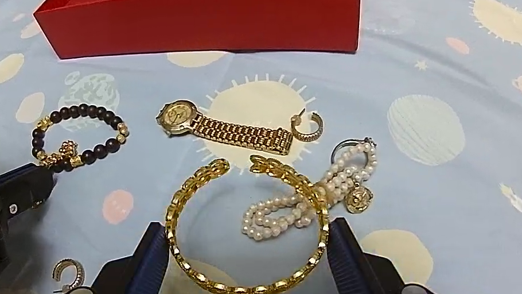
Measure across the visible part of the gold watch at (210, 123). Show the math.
Physical size ≈ 7.8 cm
Edges: (158, 114), (292, 137)
Size in pixels = √((292 - 158)² + (137 - 114)²) = 136 px
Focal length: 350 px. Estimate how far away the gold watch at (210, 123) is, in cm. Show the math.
Depth = focal length · physical size / size in pixels = 350 · 7.8 / 136 = 20.1 cm
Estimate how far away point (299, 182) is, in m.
0.142
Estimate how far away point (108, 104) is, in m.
0.223
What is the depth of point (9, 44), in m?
0.309
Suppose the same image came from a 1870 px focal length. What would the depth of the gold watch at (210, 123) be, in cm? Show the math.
Depth = focal length · physical size / size in pixels = 1870 · 7.8 / 136 = 107.2 cm
